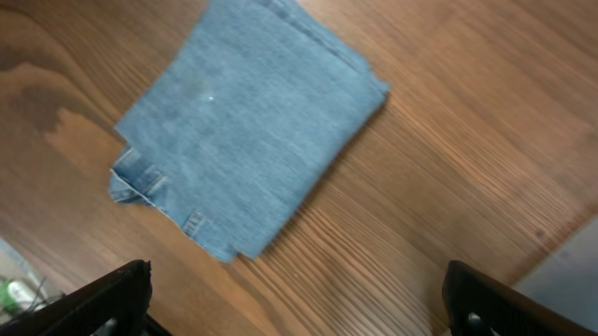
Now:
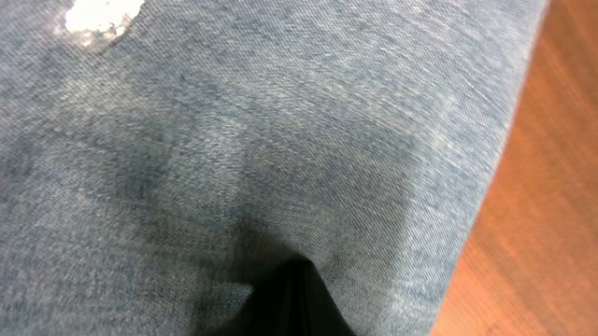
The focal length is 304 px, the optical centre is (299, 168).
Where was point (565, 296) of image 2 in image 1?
[518, 119]
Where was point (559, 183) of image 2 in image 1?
[501, 53]
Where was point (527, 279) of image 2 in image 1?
[487, 109]
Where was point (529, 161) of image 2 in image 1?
[476, 43]
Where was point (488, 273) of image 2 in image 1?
[458, 106]
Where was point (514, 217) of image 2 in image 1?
[471, 75]
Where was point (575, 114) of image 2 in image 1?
[506, 13]
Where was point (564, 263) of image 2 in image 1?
[514, 99]
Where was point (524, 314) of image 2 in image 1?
[488, 129]
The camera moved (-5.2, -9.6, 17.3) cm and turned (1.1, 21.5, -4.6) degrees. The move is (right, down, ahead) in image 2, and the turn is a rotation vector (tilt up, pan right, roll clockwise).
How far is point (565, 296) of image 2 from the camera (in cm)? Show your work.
In image 1: (518, 119)
Lens distortion: small
Corrected for the turn = (518, 119) rotated by (-1.1, -21.5, 4.6) degrees = (378, 143)
Disparity in x = 378 - 565 = -187 px
Pixels from centre = 378 - 299 = 79 px
Depth = (focal length * move right - pixels from centre * move ahead) / disparity = (304 * (-5.2) - 79 * 17.3) / (-187) = (-1580.8 - 1366.7) / (-187) = -2947.5 / (-187) = 15.8 cm
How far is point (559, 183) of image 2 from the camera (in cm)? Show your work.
In image 1: (501, 53)
Lens distortion: small
Corrected for the turn = (501, 53) rotated by (-1.1, -21.5, 4.6) degrees = (370, 86)
Disparity in x = 370 - 559 = -189 px
Pixels from centre = 370 - 299 = 71 px
Depth = (focal length * move right - pixels from centre * move ahead) / disparity = (304 * (-5.2) - 71 * 17.3) / (-189) = (-1580.8 - 1228.3) / (-189) = -2809.1 / (-189) = 14.9 cm
